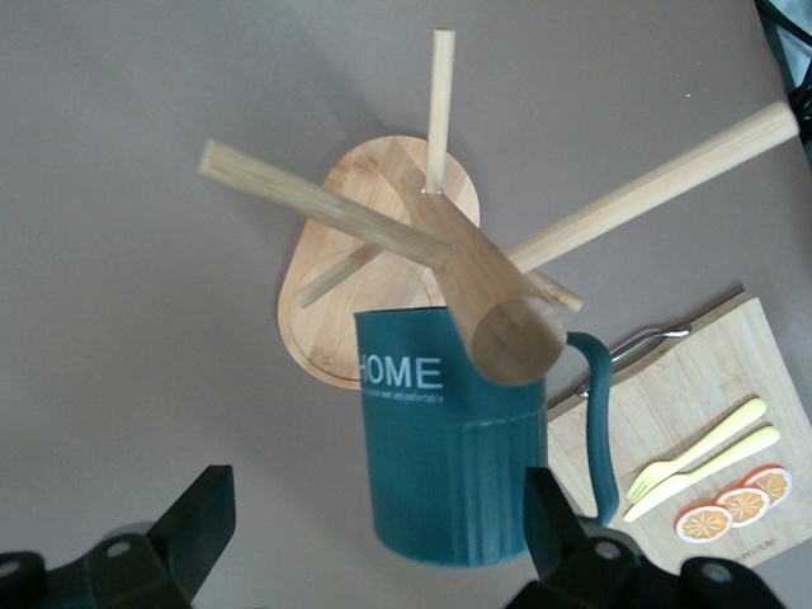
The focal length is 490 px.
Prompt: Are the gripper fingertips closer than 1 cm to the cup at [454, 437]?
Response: no

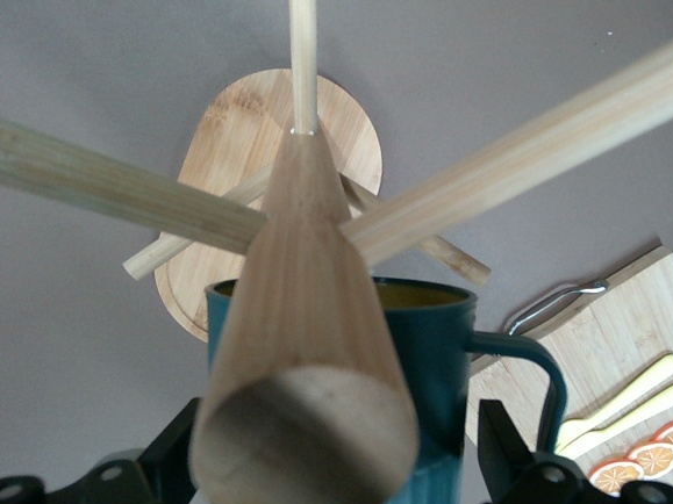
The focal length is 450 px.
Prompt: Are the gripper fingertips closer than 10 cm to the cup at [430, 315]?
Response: yes

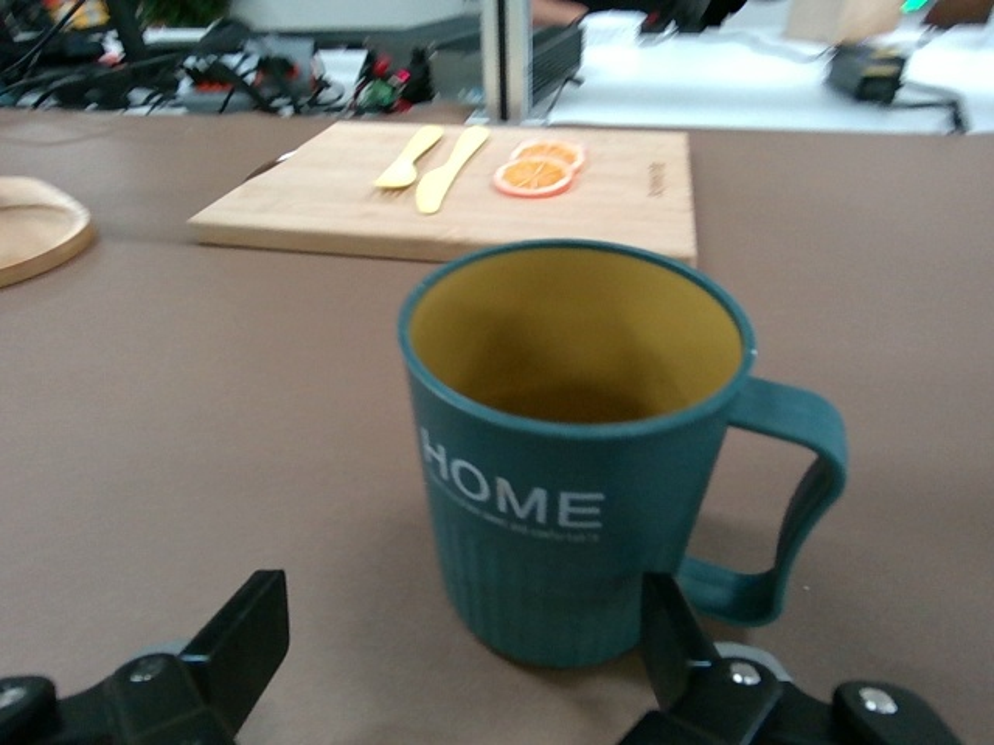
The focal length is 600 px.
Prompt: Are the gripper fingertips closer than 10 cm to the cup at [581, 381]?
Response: yes

